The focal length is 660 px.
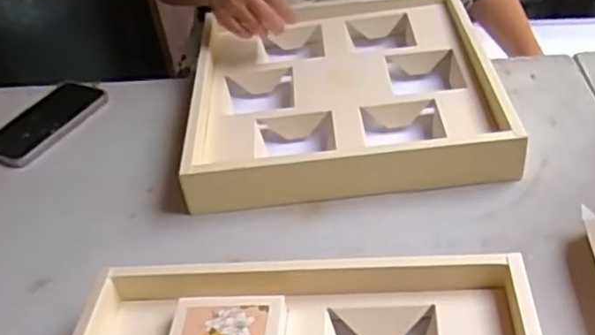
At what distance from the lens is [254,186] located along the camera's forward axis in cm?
69.3

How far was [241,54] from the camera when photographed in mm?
896

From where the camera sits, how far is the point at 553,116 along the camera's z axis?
772mm

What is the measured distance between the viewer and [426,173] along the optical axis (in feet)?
2.291

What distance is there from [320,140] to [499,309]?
32.3 cm

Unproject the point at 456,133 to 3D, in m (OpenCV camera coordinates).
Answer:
(0.173, -0.037, 0.705)

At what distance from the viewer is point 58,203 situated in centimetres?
73.5

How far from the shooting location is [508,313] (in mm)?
504

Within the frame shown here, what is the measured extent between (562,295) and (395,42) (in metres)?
0.479

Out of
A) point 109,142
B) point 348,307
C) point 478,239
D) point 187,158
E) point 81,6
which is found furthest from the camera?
point 81,6

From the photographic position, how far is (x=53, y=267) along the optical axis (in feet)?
2.169

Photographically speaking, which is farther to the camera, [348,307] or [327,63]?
[327,63]

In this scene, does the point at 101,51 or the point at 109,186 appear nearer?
the point at 109,186

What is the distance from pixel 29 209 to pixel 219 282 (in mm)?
283

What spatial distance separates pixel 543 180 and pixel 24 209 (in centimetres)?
55.8

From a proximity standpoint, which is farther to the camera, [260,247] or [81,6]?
[81,6]

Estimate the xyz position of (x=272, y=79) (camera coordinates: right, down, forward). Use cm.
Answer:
(-3.2, -11.5, 86.3)

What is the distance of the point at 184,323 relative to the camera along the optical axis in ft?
1.688

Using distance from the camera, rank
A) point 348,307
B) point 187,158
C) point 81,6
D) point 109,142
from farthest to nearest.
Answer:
point 81,6 → point 109,142 → point 187,158 → point 348,307

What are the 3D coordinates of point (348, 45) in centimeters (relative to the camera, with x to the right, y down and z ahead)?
(6.9, -16.4, 88.7)

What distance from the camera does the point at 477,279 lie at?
526 millimetres

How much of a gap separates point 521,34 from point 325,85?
568 millimetres

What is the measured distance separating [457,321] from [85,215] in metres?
0.414
